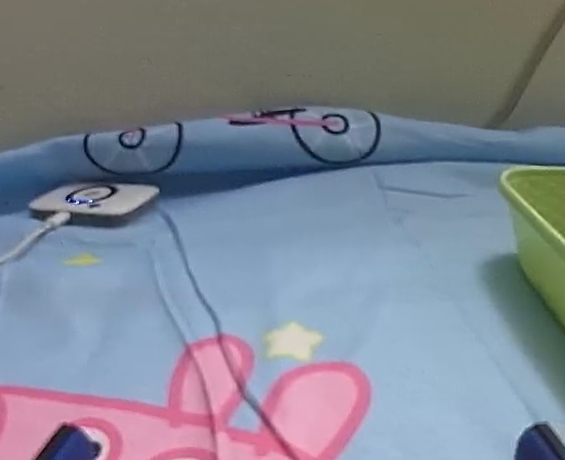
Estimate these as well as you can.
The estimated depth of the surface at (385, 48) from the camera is 40.2cm.
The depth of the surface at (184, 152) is 38.8cm.
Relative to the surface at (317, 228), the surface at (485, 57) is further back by 8.1cm.
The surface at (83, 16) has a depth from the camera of 35.8cm.
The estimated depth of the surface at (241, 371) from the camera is 21.7cm.
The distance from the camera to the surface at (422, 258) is 29.8cm.
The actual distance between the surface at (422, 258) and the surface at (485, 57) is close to 22.6cm.
